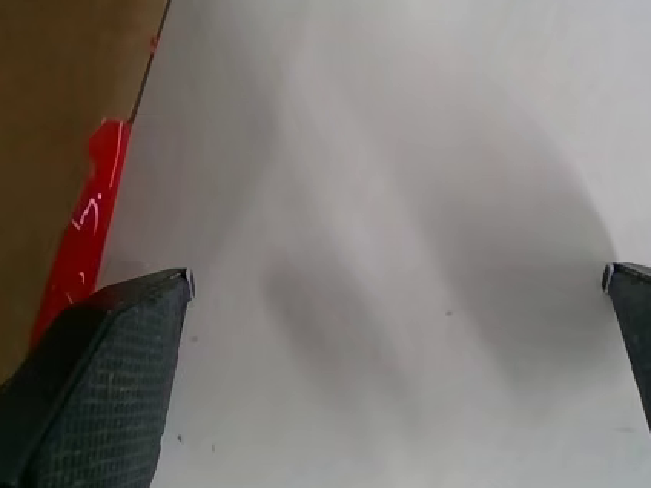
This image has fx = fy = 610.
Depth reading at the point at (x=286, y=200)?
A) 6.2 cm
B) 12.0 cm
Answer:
B
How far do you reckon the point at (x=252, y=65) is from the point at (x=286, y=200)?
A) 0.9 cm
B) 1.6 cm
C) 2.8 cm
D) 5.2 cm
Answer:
C
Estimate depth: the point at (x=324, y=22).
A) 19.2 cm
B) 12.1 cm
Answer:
B
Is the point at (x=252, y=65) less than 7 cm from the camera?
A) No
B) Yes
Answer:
A
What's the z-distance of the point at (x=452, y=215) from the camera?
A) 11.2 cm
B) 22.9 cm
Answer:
A
